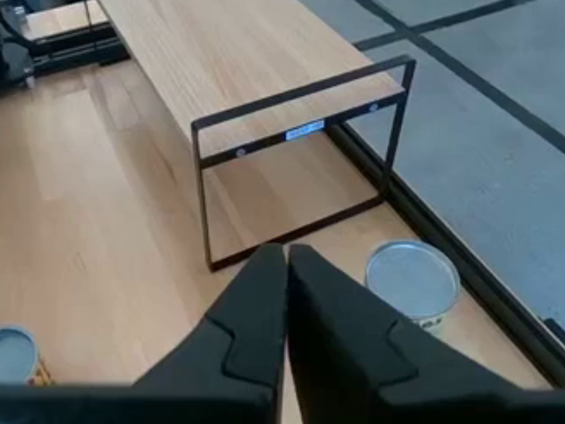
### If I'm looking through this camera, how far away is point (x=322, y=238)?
0.571 meters

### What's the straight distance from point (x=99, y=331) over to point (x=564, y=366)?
0.389 meters

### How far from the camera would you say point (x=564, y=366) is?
0.474 meters

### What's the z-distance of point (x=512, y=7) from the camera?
2.649 meters

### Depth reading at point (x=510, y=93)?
2.184 meters

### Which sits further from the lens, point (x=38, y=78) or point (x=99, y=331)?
Point (x=38, y=78)

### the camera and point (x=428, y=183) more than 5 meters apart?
No

